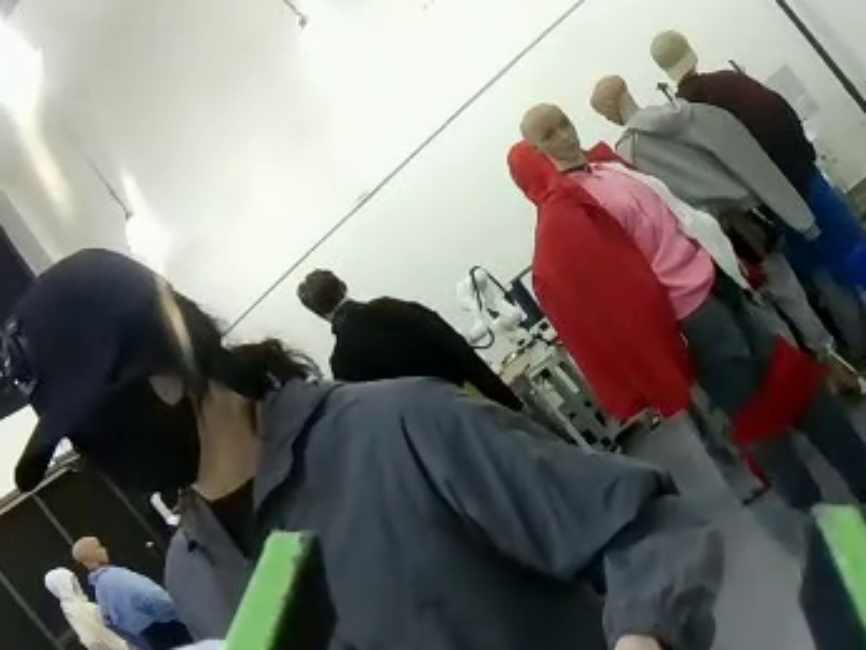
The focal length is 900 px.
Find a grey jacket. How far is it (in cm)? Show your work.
Position in the image: (696, 149)
Endpoints: (639, 110), (813, 230)
Size in pixels = sqrt((813 - 639)^2 + (230 - 110)^2) = 211 px
Real size ≈ 77.6 cm
Depth = focal length * real size / size in pixels = 900 * 77.6 / 211 = 331.0 cm
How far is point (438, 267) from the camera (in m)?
5.102
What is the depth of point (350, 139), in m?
4.984
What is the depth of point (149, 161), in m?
5.364
